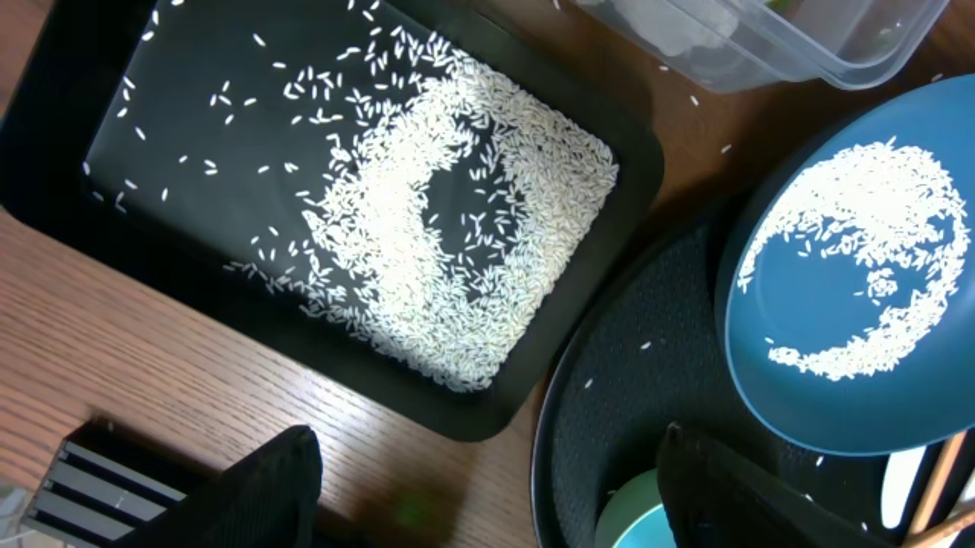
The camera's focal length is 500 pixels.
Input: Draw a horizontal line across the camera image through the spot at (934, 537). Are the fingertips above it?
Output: yes
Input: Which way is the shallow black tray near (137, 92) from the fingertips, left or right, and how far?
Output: left 184 millimetres
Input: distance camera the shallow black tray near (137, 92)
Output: 254 millimetres
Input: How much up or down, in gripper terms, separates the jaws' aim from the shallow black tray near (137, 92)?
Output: up 46 millimetres
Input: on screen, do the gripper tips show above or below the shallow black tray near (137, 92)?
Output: below
